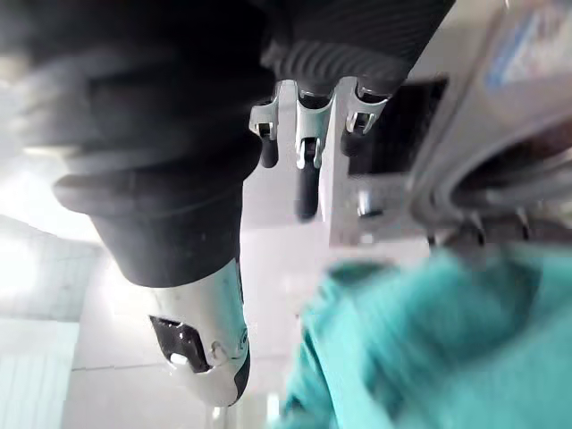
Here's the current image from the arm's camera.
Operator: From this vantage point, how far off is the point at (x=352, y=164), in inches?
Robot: 12.3 in.
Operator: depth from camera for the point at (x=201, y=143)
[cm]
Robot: 5.2 cm.
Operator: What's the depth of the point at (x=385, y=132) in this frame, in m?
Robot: 0.270 m.
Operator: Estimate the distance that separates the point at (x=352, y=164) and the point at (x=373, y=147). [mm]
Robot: 31 mm.
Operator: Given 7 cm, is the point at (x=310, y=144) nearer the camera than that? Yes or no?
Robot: No.
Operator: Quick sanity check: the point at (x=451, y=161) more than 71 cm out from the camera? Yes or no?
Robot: No.
